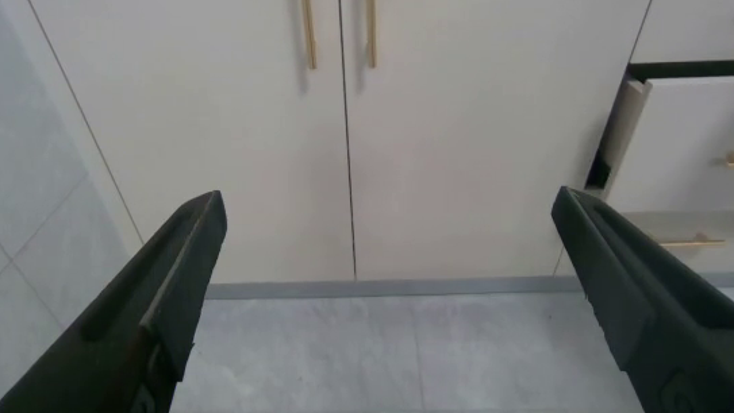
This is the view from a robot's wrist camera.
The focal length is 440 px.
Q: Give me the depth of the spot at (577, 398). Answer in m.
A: 0.858 m.
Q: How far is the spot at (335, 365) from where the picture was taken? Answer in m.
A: 0.945 m.
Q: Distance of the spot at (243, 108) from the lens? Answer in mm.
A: 680 mm.
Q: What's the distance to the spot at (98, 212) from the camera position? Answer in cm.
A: 78.8 cm.
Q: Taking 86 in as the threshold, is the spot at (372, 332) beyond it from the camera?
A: No.
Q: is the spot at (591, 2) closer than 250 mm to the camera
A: No.
